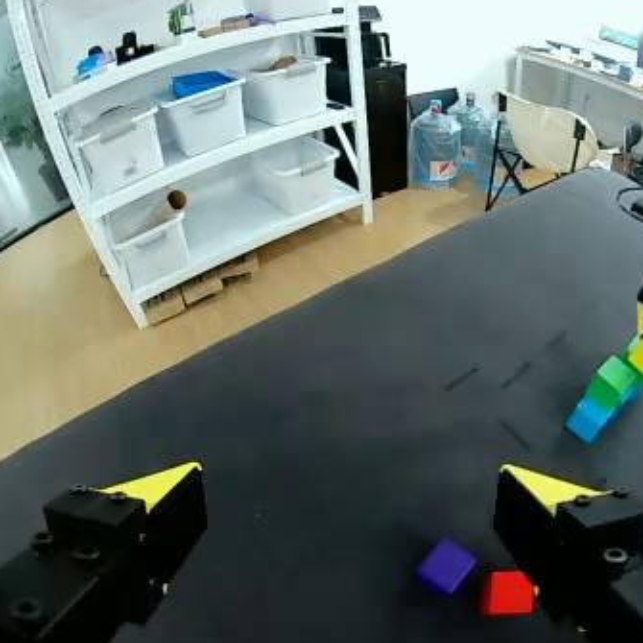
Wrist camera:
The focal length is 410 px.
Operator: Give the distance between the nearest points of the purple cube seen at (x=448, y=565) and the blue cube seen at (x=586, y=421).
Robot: 0.150 m
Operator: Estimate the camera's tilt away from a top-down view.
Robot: 45 deg
